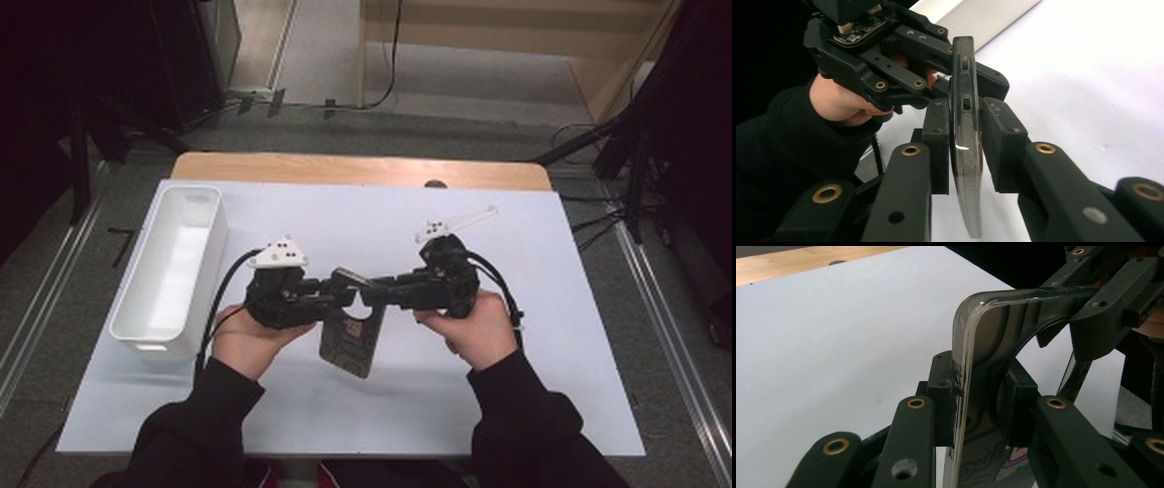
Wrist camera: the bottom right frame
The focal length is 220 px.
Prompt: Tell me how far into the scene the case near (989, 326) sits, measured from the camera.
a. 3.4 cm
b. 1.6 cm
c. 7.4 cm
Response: c. 7.4 cm

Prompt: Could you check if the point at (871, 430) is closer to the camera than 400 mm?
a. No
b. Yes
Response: b. Yes

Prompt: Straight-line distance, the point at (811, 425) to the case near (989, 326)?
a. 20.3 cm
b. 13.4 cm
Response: a. 20.3 cm

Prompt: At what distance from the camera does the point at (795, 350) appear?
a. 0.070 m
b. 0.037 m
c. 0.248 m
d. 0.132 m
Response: c. 0.248 m

